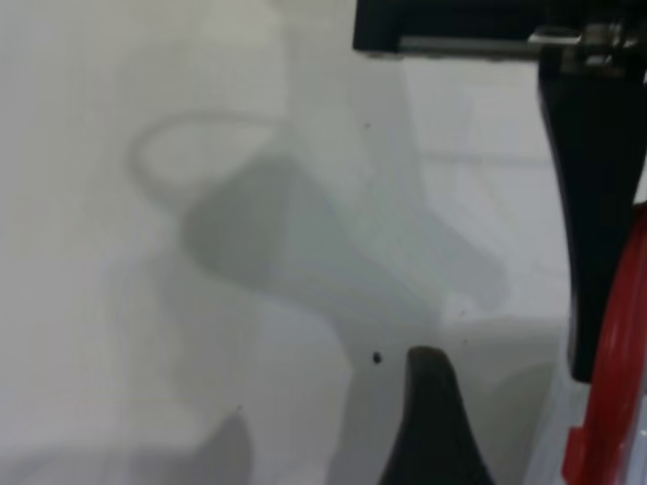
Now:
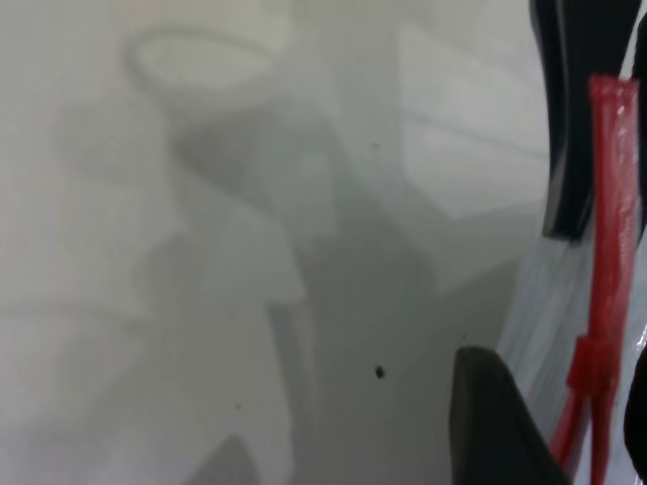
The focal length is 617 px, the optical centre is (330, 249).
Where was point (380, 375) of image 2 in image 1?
[377, 361]
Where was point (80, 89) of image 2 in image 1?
[68, 111]
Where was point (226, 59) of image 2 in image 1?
[210, 56]
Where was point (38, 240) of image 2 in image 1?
[43, 268]
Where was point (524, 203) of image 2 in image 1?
[527, 166]
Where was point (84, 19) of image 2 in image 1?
[66, 37]
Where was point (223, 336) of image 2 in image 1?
[224, 340]
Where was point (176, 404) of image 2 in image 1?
[183, 409]
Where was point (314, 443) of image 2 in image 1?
[317, 432]
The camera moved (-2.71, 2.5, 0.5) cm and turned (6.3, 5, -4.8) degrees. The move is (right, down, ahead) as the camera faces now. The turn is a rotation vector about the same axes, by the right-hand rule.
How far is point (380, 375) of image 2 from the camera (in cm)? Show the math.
Same point in image 1: (377, 361)
Lens distortion: small
With the camera's turn undone = (377, 361) rotated by (-6.3, -5, 4.8) degrees = (311, 434)
Disparity in x = 311 - 380 = -69 px
Pixels from centre = 311 - 330 = -19 px
Depth = (focal length * move right - pixels from centre * move ahead) / disparity = (617 * (-2.71) - (-19) * 0.5) / (-69) = (-1672.07 - (-9.5)) / (-69) = -1662.57 / (-69) = 24.1 cm
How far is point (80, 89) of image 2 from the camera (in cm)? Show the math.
Same point in image 1: (68, 111)
Lens distortion: small
With the camera's turn undone = (68, 111) rotated by (-6.3, -5, 4.8) degrees = (18, 153)
Disparity in y = 153 - 89 = 64 px
Pixels from centre = 153 - 249 = -96 px
Depth = (focal length * move down - pixels from centre * move ahead) / disparity = (617 * 2.5 - (-96) * 0.5) / 64 = (1542.5 - (-48)) / 64 = 1590.5 / 64 = 24.9 cm
